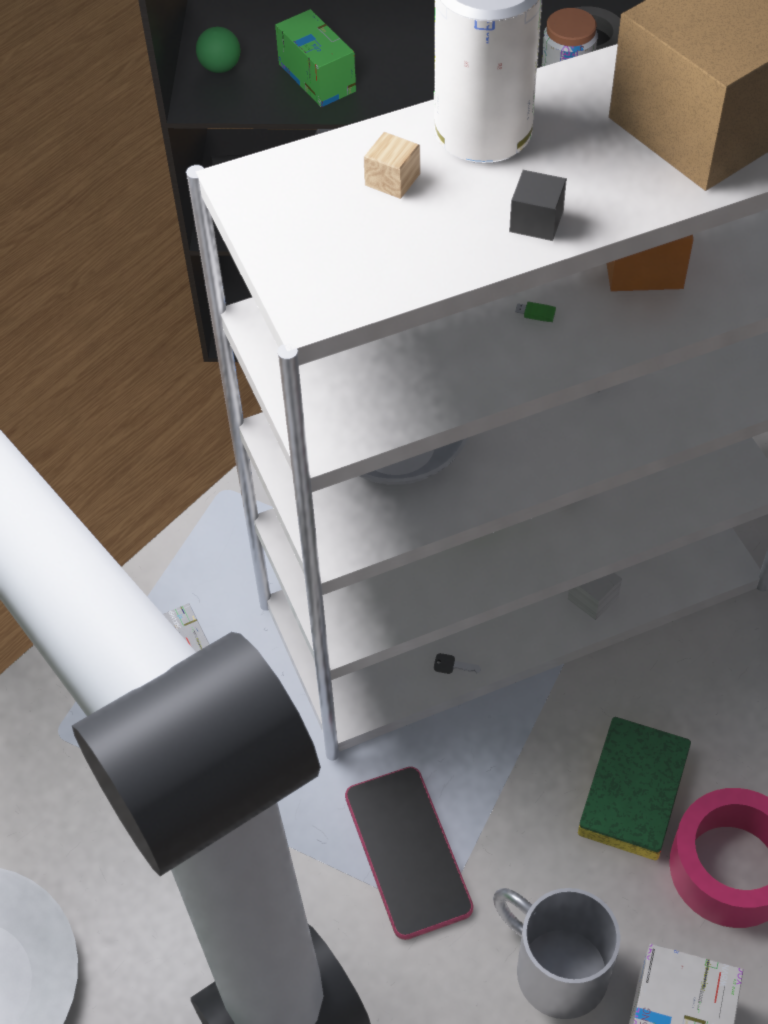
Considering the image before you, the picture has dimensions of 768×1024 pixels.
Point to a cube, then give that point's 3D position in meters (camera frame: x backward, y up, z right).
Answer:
(392, 165), at (-0.990, 0.223, 0.005)

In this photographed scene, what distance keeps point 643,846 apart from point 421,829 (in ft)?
0.627

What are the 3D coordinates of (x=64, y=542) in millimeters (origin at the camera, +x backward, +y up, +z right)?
(-941, -19, -195)

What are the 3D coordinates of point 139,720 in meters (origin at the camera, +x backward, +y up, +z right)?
(-0.792, -0.107, -0.126)

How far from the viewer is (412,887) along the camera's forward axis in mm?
1314

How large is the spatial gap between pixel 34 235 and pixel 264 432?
181.4 centimetres

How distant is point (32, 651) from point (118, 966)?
32.3 cm

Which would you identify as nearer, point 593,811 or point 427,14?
point 593,811

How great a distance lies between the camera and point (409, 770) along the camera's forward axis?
4.514 feet

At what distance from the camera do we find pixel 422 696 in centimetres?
140.8

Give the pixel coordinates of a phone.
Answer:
[408,853]

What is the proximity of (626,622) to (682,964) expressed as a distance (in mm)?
348

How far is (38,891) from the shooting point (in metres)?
1.303

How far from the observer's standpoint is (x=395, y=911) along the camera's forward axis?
130.2 cm

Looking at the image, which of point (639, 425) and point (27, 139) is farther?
point (27, 139)

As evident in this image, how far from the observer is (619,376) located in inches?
43.55

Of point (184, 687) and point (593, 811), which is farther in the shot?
point (593, 811)

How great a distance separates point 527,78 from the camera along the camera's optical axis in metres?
0.981

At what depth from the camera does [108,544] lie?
2.502 m
